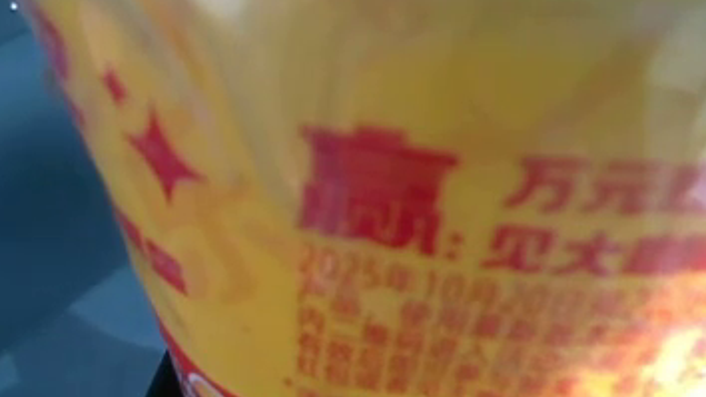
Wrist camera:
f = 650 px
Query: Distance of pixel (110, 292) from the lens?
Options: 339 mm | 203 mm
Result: 339 mm
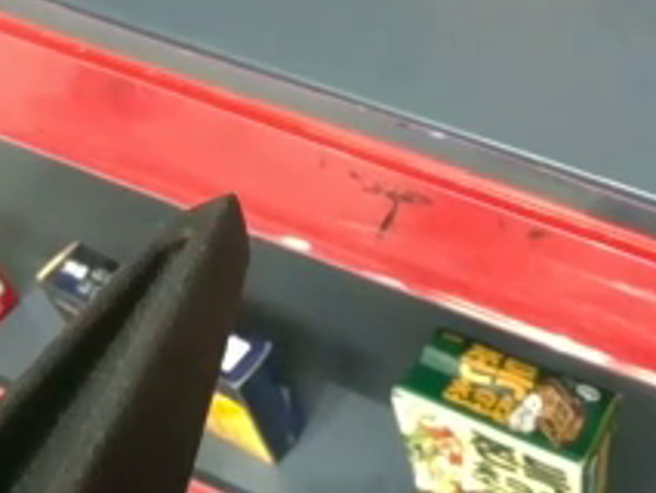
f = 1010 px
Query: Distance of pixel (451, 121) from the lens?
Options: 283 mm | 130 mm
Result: 283 mm
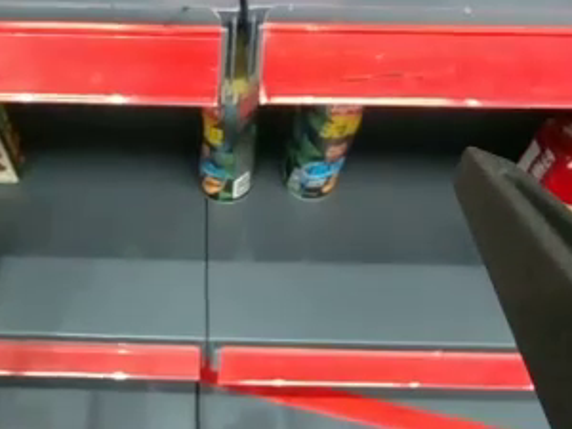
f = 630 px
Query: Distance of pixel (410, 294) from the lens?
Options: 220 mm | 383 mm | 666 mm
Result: 666 mm
